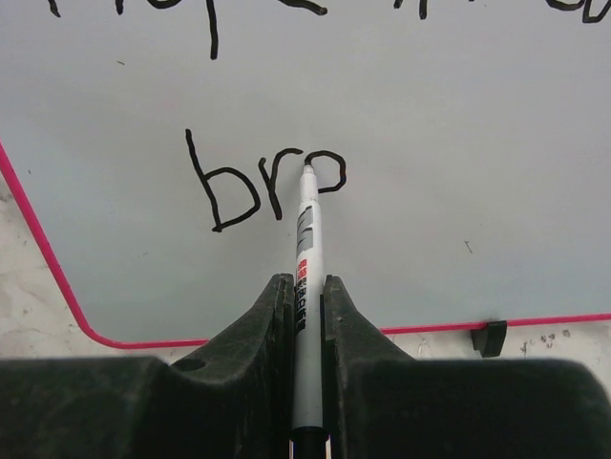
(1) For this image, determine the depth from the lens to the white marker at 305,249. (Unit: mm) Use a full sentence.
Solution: In this image, the depth of the white marker at 305,249 is roughly 156 millimetres.
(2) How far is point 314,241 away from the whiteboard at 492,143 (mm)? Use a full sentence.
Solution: Measured in 3D, the distance from point 314,241 to the whiteboard at 492,143 is 108 millimetres.
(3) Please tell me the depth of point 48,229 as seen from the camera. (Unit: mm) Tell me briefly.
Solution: In camera coordinates, point 48,229 has a depth of 222 millimetres.
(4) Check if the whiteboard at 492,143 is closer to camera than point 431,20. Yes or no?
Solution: no
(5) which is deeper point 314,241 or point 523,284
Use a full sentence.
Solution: Of point 314,241 and point 523,284, the one with the larger depth is point 523,284.
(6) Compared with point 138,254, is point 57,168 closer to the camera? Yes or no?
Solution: yes
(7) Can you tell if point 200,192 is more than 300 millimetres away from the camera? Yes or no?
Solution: no
